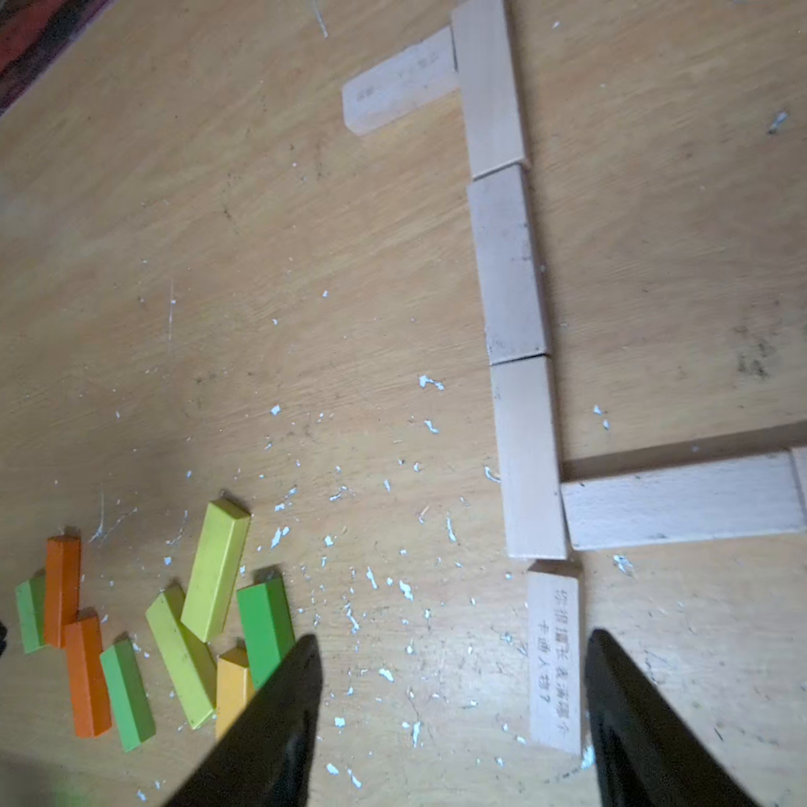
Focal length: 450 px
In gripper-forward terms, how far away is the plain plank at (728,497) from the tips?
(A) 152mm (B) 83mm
B
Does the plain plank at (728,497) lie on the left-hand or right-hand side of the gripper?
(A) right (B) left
A
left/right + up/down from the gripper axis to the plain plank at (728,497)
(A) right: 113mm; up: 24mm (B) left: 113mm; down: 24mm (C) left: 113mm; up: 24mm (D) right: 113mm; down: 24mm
D
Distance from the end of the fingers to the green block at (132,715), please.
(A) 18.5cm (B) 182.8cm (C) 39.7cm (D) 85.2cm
C
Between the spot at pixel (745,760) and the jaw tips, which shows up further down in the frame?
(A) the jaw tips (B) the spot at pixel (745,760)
B
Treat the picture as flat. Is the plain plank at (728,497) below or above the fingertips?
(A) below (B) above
B
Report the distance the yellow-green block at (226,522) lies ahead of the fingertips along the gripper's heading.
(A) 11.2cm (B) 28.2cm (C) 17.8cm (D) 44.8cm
C
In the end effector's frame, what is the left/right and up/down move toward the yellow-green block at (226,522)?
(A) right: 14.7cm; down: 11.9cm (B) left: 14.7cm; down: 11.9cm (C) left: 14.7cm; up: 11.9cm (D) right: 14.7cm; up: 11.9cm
B
